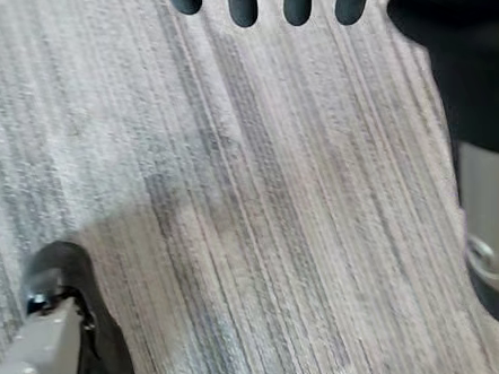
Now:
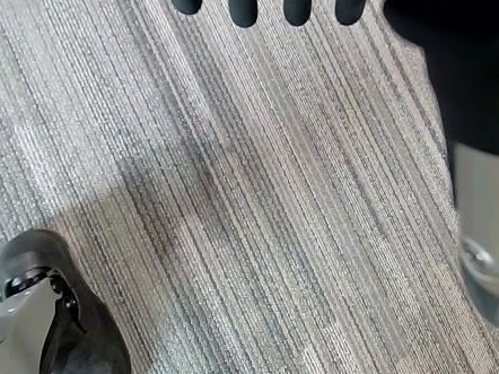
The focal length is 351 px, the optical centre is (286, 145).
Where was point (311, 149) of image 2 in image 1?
[337, 180]
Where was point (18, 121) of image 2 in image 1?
[52, 130]
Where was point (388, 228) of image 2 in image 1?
[410, 270]
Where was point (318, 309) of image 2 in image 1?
[334, 350]
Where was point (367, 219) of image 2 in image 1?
[389, 258]
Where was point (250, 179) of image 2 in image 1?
[274, 206]
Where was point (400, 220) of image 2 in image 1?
[422, 262]
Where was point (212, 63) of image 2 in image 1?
[247, 84]
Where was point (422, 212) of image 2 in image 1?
[447, 255]
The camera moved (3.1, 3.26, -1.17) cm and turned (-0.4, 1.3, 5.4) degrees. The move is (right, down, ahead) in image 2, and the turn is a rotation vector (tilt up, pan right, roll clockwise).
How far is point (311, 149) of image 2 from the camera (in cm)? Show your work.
Match in image 1: (337, 180)
Lens distortion: small
With the camera's turn undone = (337, 180) rotated by (0.4, -1.3, -5.4) degrees = (332, 173)
Parallax in y = 173 - 149 = 24 px
Pixels from centre = 173 - 145 = 28 px
Depth = (focal length · move down - pixels from centre · move ahead) / parallax = (351 · 3.26 - 28 · (-1.17)) / 24 = (1144.26 - (-32.76)) / 24 = 1177.02 / 24 = 49.0 cm
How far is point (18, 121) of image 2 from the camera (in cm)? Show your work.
Match in image 1: (52, 130)
Lens distortion: small
With the camera's turn undone = (52, 130) rotated by (0.4, -1.3, -5.4) degrees = (40, 150)
Parallax in y = 150 - 121 = 29 px
Pixels from centre = 150 - 145 = 5 px
Depth = (focal length · move down - pixels from centre · move ahead) / parallax = (351 · 3.26 - 5 · (-1.17)) / 29 = (1144.26 - (-5.85)) / 29 = 1150.11 / 29 = 39.7 cm
